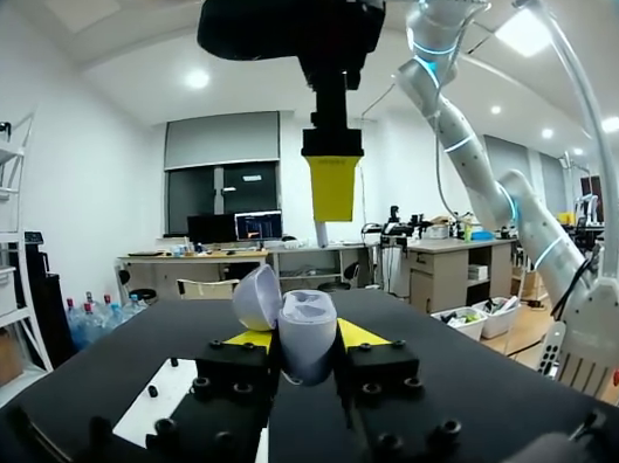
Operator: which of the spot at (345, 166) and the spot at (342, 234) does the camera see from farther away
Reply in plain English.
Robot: Of the spot at (345, 166) and the spot at (342, 234), the more distant from the viewpoint is the spot at (342, 234).
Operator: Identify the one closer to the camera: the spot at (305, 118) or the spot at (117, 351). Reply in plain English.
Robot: Of the spot at (305, 118) and the spot at (117, 351), the camera is closer to the spot at (117, 351).
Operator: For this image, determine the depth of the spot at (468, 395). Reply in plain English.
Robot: The spot at (468, 395) has a depth from the camera of 188 mm.
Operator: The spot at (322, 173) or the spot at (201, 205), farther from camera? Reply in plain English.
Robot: Of the pair the spot at (322, 173) and the spot at (201, 205), the one farther out is the spot at (201, 205).
